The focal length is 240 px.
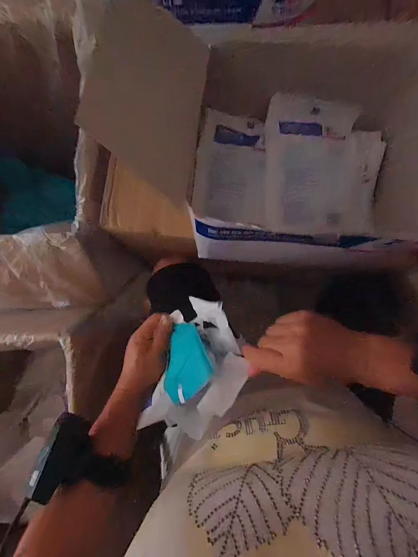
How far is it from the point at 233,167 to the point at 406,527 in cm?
35.5

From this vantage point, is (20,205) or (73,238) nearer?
(73,238)

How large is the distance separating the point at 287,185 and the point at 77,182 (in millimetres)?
340

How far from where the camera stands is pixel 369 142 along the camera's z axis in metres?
0.337

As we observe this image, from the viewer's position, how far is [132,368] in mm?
322

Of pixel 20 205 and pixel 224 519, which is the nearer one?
pixel 224 519

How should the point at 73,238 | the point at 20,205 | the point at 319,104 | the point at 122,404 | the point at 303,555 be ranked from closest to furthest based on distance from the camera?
the point at 303,555
the point at 122,404
the point at 319,104
the point at 73,238
the point at 20,205

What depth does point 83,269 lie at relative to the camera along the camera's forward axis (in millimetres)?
458

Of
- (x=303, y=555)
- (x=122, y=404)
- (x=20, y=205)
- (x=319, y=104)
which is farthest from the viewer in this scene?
(x=20, y=205)

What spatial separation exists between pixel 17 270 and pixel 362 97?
0.613m

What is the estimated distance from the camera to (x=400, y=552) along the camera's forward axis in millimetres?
139

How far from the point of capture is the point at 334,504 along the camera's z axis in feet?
0.510

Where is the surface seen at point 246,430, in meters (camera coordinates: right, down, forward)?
(0.038, 0.155, 0.248)

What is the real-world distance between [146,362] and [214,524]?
0.203 m

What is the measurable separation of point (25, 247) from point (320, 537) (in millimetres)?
510

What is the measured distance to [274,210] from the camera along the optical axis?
1.057 ft

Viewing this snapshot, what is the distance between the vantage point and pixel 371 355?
0.241 m

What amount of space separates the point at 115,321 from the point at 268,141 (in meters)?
0.422

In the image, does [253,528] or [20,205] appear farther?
[20,205]

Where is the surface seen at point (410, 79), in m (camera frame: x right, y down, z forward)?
(0.244, -0.242, 0.296)

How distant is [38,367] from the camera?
2.631ft

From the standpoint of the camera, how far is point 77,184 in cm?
41.2

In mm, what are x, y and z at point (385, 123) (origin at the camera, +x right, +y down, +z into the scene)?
(238, -209, 330)
